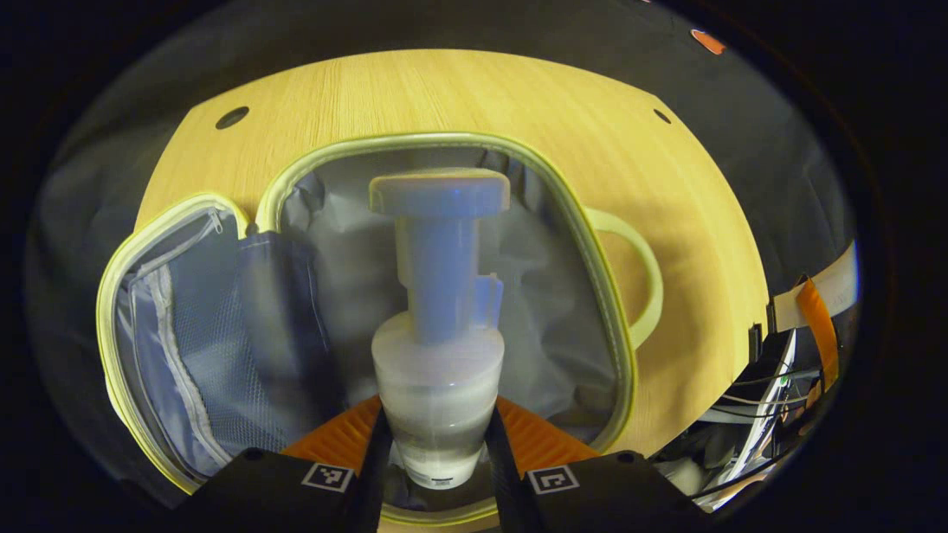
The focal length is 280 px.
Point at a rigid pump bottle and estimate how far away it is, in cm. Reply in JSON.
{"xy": [439, 341], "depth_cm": 9.2}
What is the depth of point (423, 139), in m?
0.183
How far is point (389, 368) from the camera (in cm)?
8.9
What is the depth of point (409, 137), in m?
0.179
